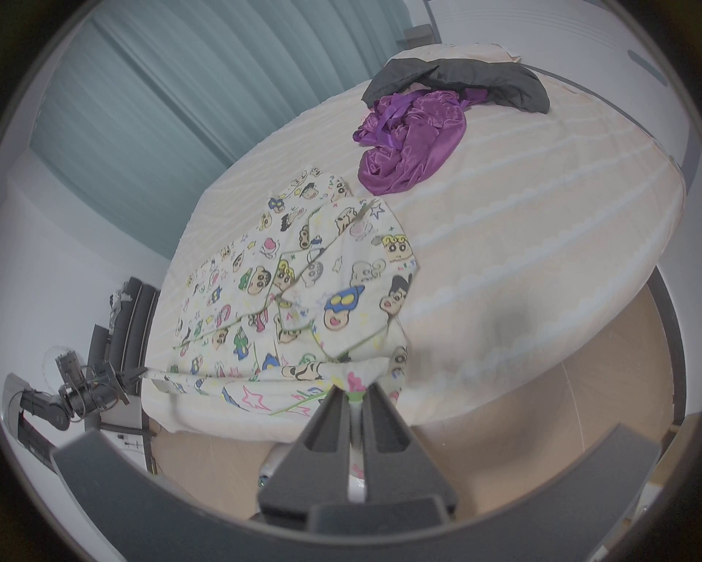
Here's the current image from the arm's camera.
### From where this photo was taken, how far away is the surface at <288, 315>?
24.0 cm.

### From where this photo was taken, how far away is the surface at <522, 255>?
15.9 cm.

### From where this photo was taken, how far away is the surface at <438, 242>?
20.9 cm.

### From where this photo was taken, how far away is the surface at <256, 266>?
32.6 cm.

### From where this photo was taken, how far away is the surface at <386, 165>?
27.0 cm.

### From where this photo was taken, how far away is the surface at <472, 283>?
17.4 cm.

